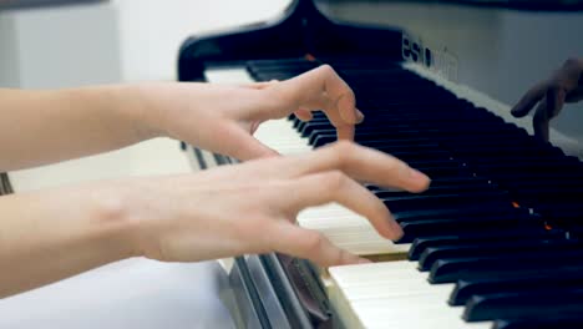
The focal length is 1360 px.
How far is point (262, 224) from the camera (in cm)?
64.7
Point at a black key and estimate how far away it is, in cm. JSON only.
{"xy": [493, 249], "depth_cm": 70.8}
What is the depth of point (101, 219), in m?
0.67
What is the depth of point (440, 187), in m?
0.81
